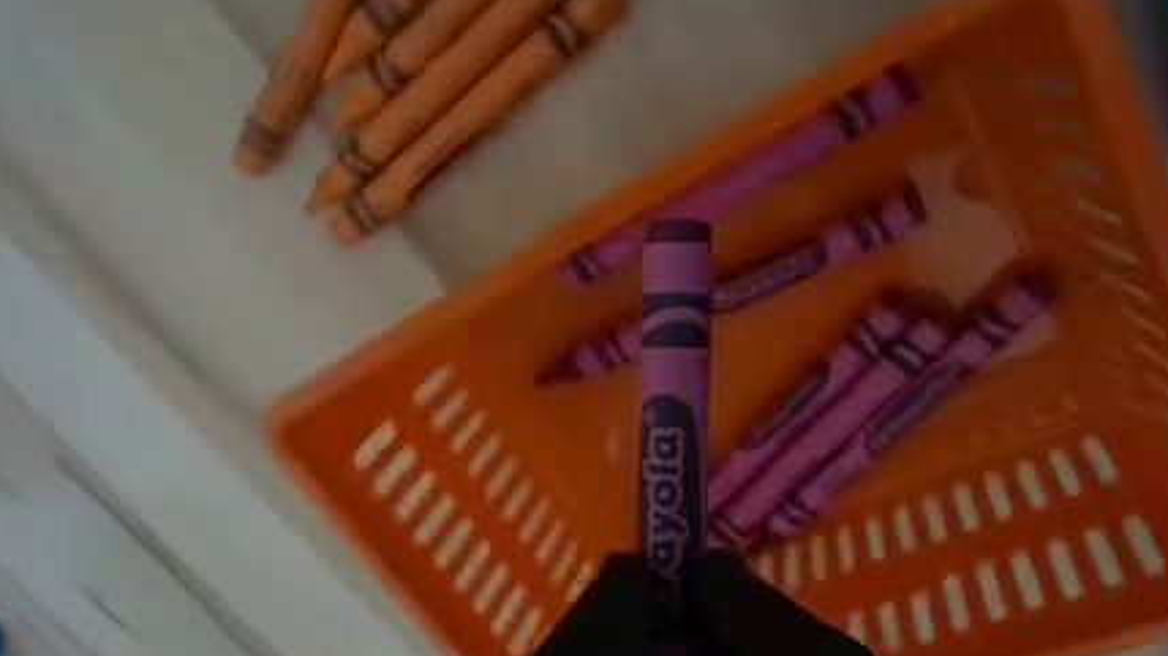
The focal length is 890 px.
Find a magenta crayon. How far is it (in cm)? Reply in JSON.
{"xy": [875, 230], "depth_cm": 17.7}
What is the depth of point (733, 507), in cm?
21.3
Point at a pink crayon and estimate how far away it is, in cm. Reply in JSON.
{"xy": [1019, 303], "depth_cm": 17.8}
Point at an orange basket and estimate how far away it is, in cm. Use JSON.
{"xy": [1068, 523], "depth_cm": 17.6}
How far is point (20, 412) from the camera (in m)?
0.260
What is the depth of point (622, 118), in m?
0.182
